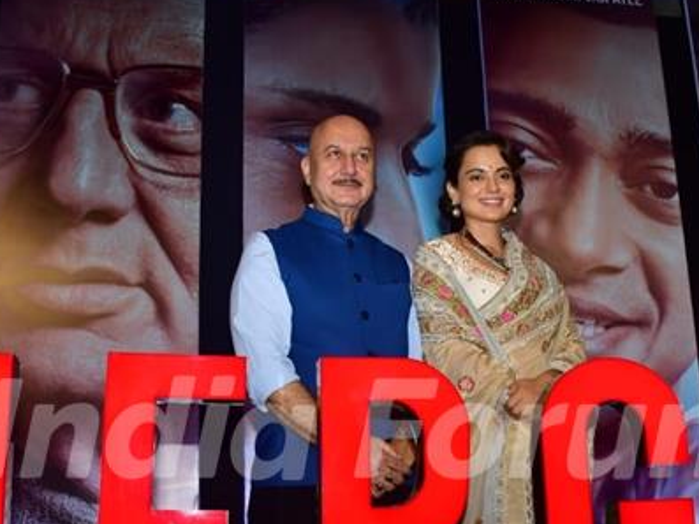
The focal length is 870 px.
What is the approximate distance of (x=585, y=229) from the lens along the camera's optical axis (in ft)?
10.3

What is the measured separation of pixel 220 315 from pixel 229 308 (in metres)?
0.10

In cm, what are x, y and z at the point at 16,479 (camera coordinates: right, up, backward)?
(-104, -68, -279)

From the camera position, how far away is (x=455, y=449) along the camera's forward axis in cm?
216

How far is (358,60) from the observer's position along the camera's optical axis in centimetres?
326

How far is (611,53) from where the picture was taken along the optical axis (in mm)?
3390

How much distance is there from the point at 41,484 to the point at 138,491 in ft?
2.65

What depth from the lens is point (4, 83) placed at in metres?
3.14

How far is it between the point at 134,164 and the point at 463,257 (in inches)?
46.7

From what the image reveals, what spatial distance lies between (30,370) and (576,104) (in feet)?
7.07

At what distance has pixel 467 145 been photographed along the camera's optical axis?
9.91 feet

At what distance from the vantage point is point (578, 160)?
323cm

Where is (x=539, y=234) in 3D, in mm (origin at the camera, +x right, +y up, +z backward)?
(691, 99, -3129)

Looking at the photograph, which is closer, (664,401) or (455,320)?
(664,401)

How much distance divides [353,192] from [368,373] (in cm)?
89

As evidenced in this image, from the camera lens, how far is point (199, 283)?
3.08m

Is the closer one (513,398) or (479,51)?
(513,398)

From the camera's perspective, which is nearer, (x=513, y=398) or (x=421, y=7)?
(x=513, y=398)

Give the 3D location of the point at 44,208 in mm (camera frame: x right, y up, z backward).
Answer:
(-1022, 179, -3026)

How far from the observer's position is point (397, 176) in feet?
10.2

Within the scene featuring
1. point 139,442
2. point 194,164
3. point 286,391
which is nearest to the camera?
point 139,442

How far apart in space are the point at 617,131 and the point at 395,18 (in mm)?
947

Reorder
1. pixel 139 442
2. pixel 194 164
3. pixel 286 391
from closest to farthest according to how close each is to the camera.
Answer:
pixel 139 442, pixel 286 391, pixel 194 164
